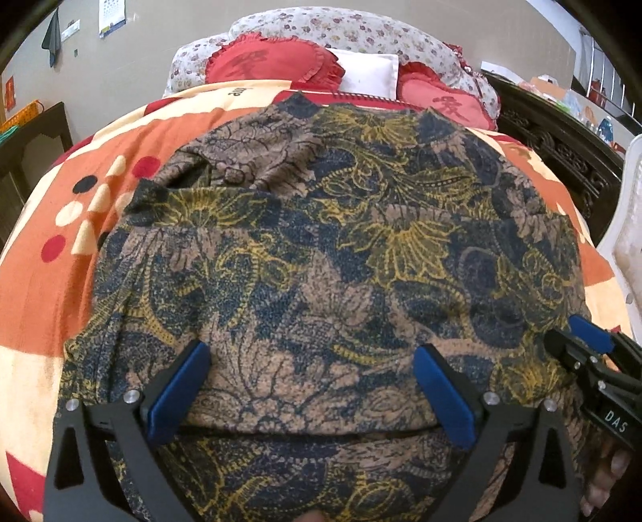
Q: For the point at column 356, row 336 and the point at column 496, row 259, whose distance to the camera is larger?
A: the point at column 496, row 259
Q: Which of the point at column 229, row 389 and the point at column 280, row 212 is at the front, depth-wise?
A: the point at column 229, row 389
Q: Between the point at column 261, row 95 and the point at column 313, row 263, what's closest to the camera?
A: the point at column 313, row 263
